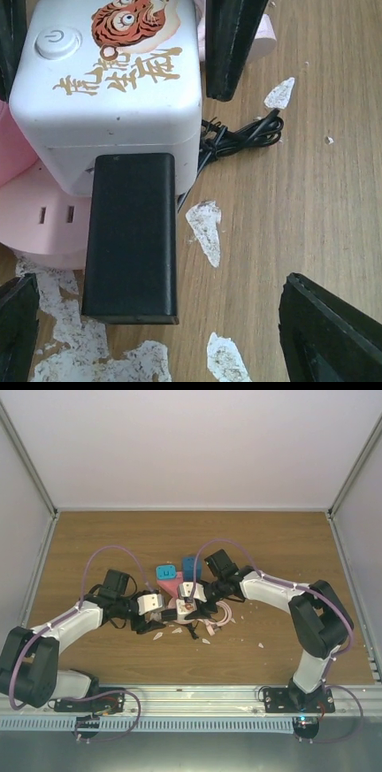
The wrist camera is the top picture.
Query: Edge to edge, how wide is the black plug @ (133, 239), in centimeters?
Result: 2.4 cm
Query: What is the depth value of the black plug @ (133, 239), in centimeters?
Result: 9.6 cm
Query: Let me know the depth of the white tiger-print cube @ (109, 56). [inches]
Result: 4.0 in
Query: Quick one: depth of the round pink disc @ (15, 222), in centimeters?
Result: 15.0 cm
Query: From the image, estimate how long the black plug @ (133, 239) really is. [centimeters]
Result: 4.8 cm
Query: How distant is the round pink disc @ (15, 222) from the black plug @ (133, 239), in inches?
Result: 3.0 in
